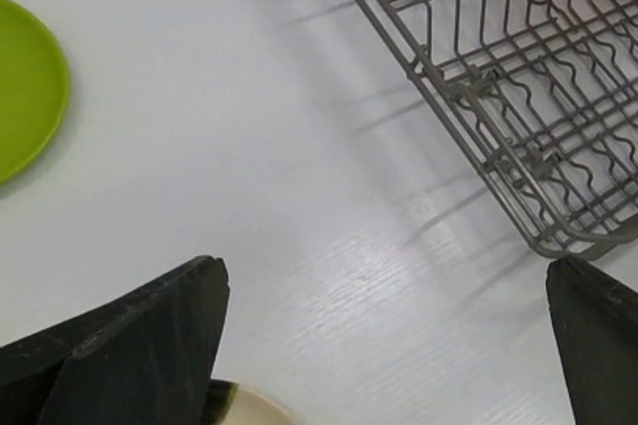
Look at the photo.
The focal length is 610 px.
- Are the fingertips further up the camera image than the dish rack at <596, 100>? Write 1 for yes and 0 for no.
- 0.
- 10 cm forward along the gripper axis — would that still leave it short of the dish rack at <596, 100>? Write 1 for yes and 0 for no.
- 1
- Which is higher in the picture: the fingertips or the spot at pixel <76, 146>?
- The spot at pixel <76, 146> is higher in the picture.
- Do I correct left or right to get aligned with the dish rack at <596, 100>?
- It's right for the dish rack at <596, 100>.
